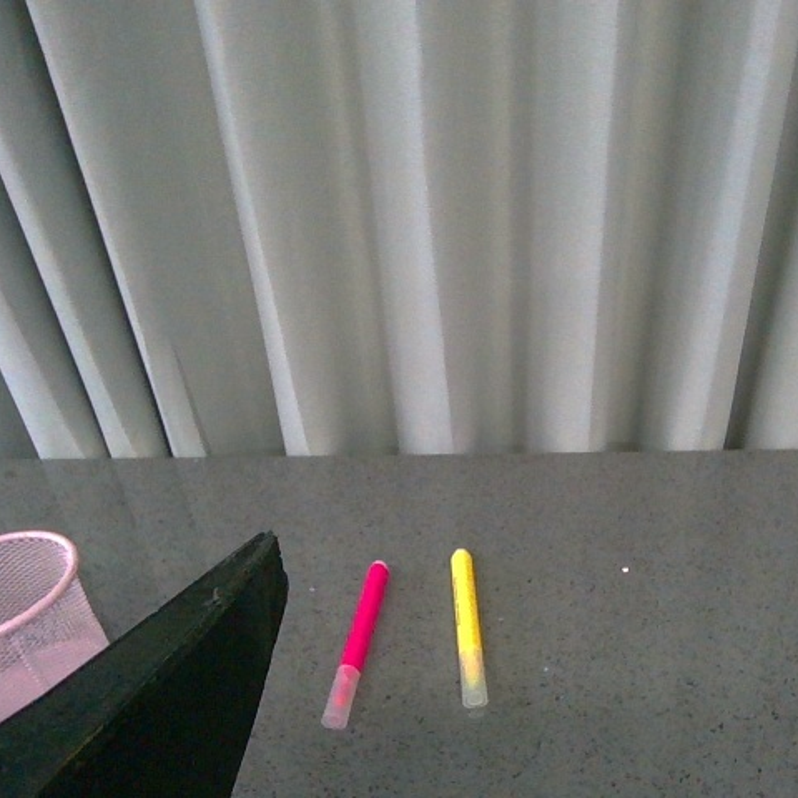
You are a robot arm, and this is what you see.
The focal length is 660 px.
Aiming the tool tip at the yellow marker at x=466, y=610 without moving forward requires 0.026 m to the left and 0.287 m down.
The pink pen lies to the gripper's left.
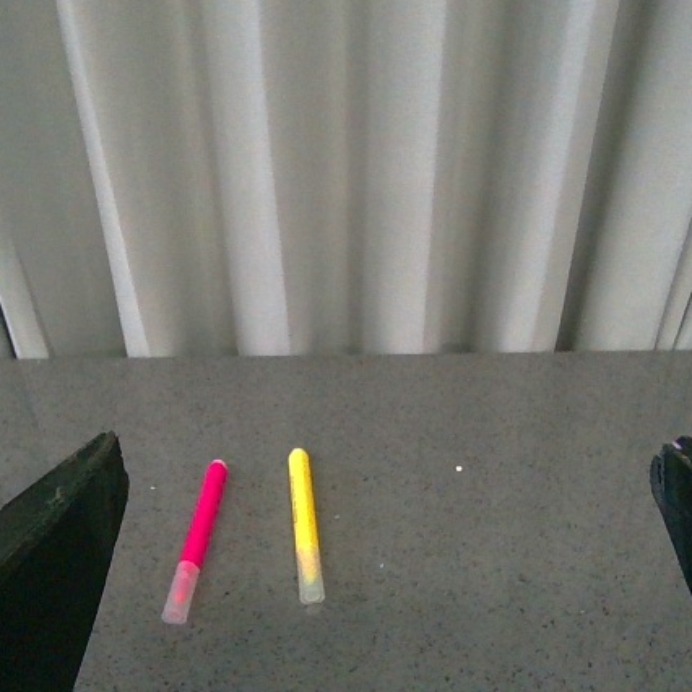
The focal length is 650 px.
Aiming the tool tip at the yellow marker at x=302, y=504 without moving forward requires 0.026 m to the left and 0.287 m down.
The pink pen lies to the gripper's left.
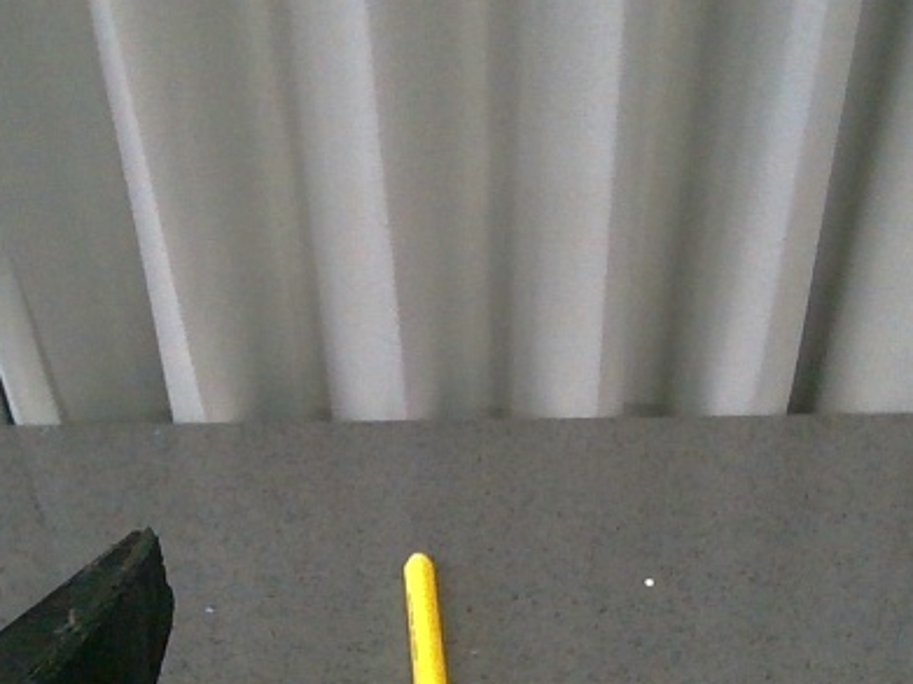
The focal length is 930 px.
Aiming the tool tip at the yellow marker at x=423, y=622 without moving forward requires 0.027 m to the left and 0.287 m down.
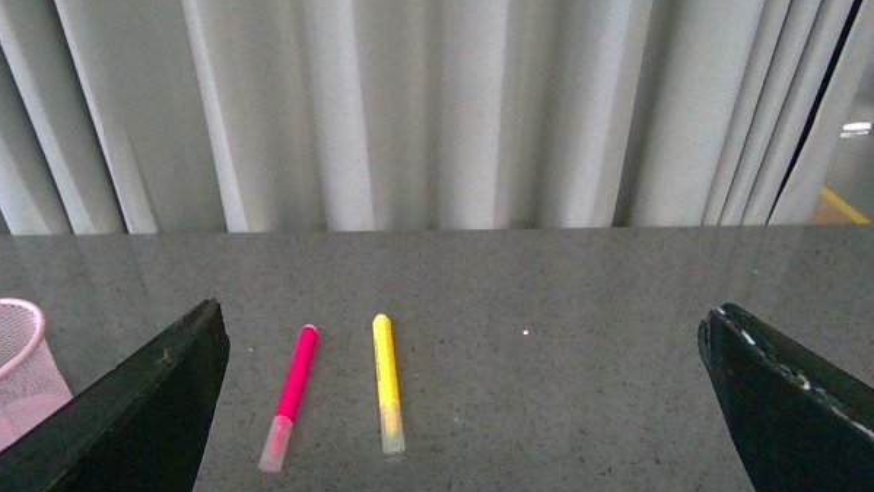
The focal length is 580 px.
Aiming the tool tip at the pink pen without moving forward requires 0.100 m to the left and 0.291 m down.
